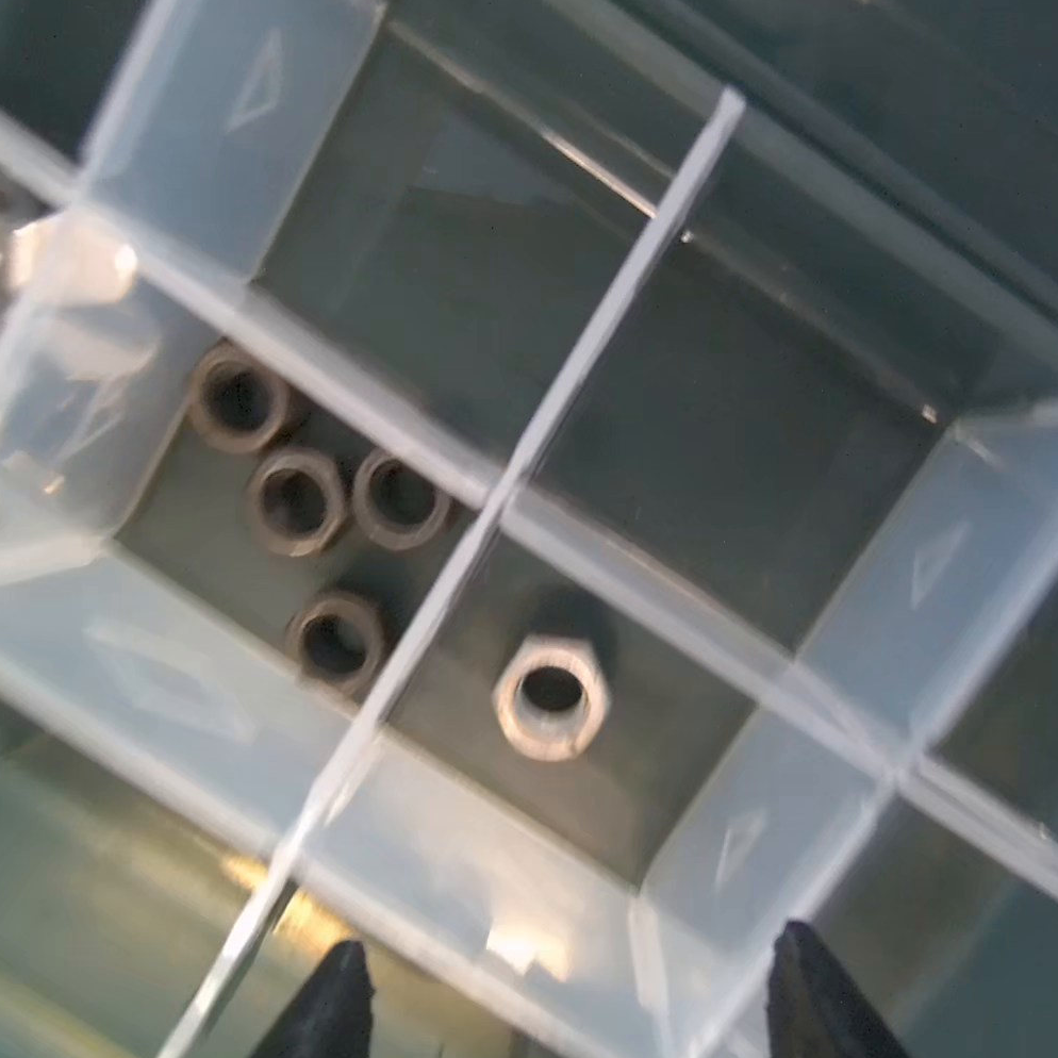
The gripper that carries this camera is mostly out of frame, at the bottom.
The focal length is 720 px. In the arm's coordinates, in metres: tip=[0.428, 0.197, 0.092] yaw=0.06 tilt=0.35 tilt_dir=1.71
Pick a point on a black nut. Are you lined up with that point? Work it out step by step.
Black nut: pixel (246, 407)
Spot straight below the gripper: (549, 788)
Offset right in the image ≈ -0.066 m
Offset up in the image ≈ 0.080 m
Image right, in the arm's axes = (cos(yaw), sin(yaw)) = (cos(0.06), sin(0.06)) = (0.998, 0.060)
Image up, in the arm's axes = (-sin(yaw), cos(yaw)) = (-0.060, 0.998)
Move = offset right × image right + offset up × image up = -0.066 × (0.998, 0.060) + 0.080 × (-0.060, 0.998) = (-0.071, 0.076) m
New position = tip + move = (0.428, 0.197) + (-0.071, 0.076) = (0.357, 0.273) m
Length of the move = √((-0.071)² + 0.076²) = 0.104 m
Lined up (within 0.02 m)? 0.104 ≥ 0.02, so no
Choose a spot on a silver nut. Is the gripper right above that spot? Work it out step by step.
Silver nut: pixel (551, 699)
Spot straight below the gripper: (549, 788)
Offset right in the image ≈ 0.001 m
Offset up in the image ≈ 0.021 m
Image right, in the arm's axes = (cos(yaw), sin(yaw)) = (cos(0.06), sin(0.06)) = (0.998, 0.060)
Image up, in the arm's axes = (-sin(yaw), cos(yaw)) = (-0.060, 0.998)
Move = offset right × image right + offset up × image up = 0.001 × (0.998, 0.060) + 0.021 × (-0.060, 0.998) = (0.000, 0.021) m
New position = tip + move = (0.428, 0.197) + (0.000, 0.021) = (0.428, 0.218) m
Length of the move = √(0.000² + 0.021²) = 0.021 m
Lined up (within 0.02 m)? 0.021 ≥ 0.02, so no
